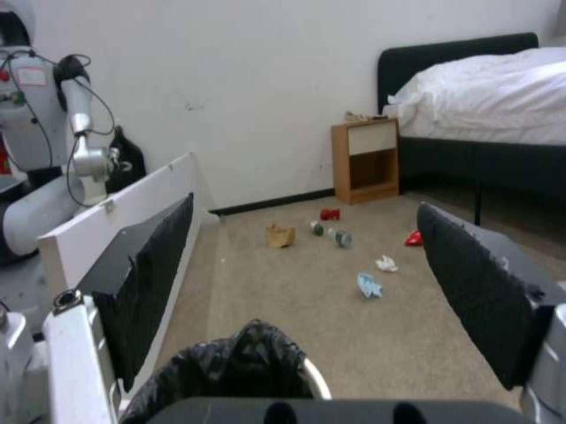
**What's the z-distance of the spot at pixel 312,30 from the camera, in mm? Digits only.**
2141

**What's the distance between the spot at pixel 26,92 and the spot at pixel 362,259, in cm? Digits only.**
153.3

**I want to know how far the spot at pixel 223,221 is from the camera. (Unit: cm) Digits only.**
213.9

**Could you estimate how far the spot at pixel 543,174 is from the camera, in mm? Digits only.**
1157

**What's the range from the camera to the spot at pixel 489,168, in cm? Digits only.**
139.2

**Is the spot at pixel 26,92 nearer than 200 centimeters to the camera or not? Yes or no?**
Yes

